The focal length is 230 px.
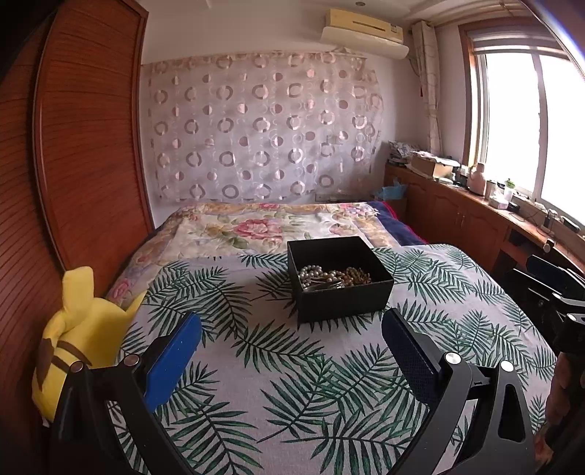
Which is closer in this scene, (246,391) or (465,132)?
(246,391)

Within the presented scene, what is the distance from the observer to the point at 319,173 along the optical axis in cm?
210.3

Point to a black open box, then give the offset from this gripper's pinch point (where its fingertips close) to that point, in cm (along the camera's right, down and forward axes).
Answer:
[342, 296], offset (6.3, 2.5, 14.1)

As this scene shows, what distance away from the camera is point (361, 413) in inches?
6.90

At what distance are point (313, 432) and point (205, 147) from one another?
7.085 ft

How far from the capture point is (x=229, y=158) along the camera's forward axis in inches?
75.23

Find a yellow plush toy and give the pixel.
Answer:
[80,340]

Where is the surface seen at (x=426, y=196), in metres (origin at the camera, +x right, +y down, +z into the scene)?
(1.105, -0.434, 1.575)

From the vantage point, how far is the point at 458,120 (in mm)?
1370

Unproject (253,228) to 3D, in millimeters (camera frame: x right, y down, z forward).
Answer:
(-208, -108, 1211)

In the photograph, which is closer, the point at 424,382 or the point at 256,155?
the point at 424,382

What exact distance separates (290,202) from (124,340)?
2.08m

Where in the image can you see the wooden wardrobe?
(80, 146)

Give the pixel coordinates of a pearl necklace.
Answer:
[313, 275]

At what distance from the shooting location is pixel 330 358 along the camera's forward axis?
240mm

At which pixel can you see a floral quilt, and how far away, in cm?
(263, 228), 120.6 cm

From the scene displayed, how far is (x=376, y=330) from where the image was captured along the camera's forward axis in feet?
0.90

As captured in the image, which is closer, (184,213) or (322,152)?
(184,213)

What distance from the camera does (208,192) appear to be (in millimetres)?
2032

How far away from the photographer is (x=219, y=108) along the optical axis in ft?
5.46

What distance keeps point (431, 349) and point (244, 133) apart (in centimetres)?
211.2

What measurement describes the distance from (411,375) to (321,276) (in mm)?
269

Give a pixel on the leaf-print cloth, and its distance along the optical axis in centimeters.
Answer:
(278, 365), 23.1 centimeters
